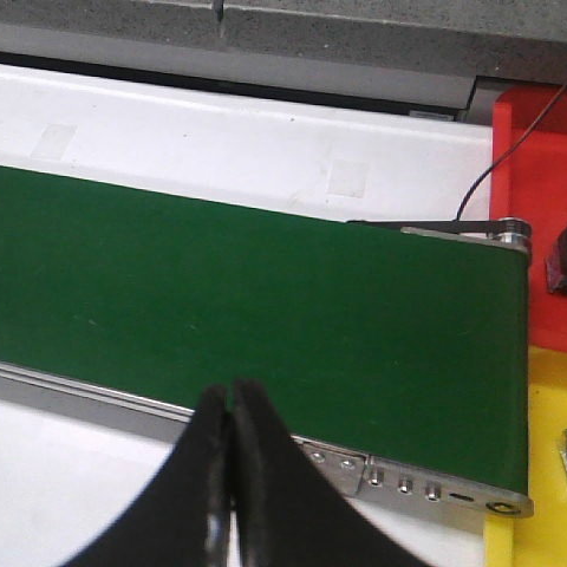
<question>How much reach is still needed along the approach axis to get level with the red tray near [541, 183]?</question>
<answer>Approximately 0.371 metres</answer>
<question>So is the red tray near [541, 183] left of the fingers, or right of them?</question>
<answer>Right</answer>
